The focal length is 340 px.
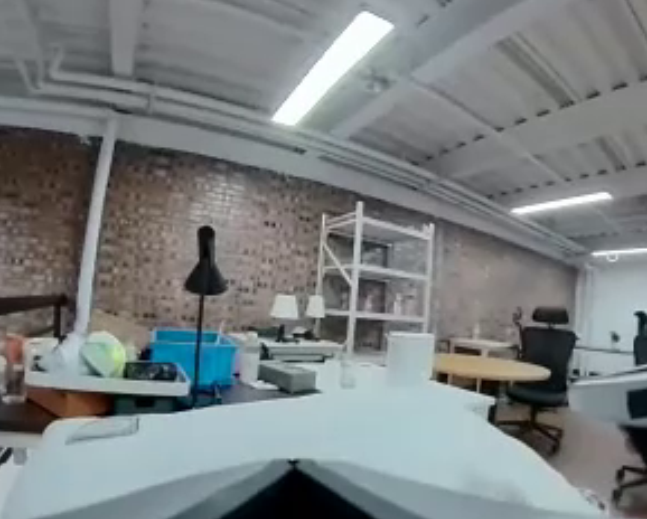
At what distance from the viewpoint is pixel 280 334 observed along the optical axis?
2.449 metres

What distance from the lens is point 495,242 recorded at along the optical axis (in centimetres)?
497.2

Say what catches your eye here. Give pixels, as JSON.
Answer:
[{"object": "white pillow", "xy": [298, 430]}]

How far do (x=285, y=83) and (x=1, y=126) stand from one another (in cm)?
256.4

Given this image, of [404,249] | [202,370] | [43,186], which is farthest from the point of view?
[404,249]

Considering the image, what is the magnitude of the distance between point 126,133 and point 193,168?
692 mm

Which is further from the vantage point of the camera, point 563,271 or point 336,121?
point 563,271

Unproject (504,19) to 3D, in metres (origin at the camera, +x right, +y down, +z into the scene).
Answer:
(1.011, -1.330, 1.592)

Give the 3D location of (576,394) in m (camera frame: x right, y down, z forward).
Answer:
(0.194, 0.097, 0.216)

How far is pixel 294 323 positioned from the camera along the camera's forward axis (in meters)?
3.303

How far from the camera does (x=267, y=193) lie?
3.307 meters

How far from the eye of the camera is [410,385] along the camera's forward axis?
1120 millimetres

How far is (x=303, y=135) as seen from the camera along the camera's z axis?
10.187ft

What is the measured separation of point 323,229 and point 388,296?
1.116 metres

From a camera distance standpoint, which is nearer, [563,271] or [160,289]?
[160,289]

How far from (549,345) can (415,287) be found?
4.914 ft

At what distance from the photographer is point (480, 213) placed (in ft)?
15.407

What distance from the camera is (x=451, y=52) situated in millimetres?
1922
